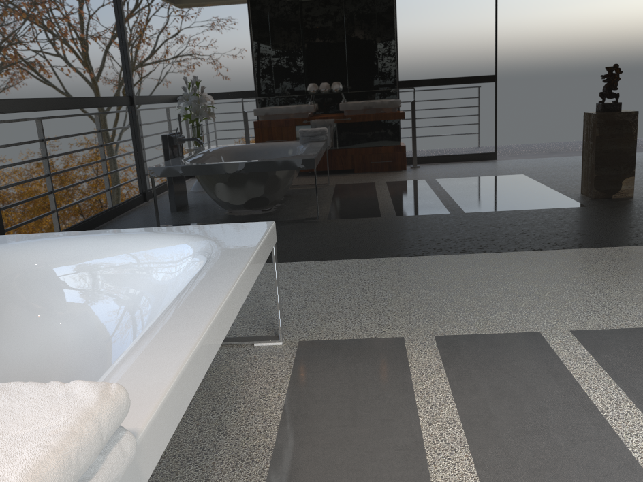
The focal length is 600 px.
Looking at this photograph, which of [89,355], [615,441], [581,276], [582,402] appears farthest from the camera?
[581,276]

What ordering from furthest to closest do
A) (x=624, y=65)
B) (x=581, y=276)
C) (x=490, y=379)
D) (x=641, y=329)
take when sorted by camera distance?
(x=624, y=65) → (x=581, y=276) → (x=641, y=329) → (x=490, y=379)

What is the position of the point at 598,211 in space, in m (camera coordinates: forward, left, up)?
(3.51, -1.62, 0.17)

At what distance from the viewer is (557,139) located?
11.2ft

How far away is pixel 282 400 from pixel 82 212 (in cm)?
224

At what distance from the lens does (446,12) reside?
3.30m

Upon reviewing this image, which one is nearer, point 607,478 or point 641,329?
point 607,478

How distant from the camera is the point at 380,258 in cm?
365

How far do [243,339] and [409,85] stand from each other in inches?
69.5

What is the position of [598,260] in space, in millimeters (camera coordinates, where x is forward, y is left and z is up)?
(3317, -1528, -107)

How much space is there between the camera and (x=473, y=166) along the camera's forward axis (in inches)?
137

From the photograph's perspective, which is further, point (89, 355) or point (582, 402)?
point (89, 355)

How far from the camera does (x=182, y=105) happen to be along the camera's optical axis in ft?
11.5

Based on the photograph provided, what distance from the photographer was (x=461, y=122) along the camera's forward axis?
343cm

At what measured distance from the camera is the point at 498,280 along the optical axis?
10.1 ft

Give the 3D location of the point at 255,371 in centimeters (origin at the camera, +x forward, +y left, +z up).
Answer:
(225, 25, -49)

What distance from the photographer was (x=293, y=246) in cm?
367

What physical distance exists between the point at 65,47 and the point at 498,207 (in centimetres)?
266

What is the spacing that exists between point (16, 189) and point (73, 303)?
1.73 meters

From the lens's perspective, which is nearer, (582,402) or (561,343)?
(582,402)

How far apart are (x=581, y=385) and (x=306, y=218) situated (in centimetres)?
199

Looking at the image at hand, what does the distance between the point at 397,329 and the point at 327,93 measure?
1530 millimetres

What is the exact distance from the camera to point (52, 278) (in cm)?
230
